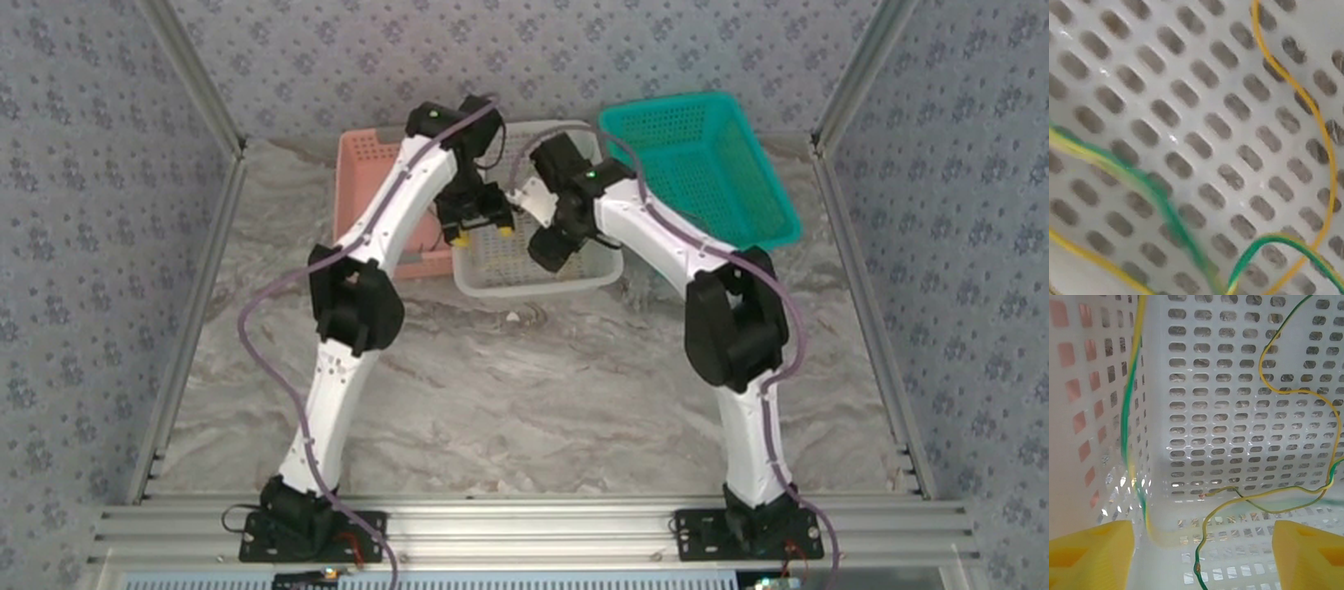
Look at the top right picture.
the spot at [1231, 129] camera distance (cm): 17
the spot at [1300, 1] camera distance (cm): 17
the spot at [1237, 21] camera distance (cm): 17
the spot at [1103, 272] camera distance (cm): 18
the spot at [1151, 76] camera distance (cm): 17
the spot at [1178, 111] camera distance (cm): 17
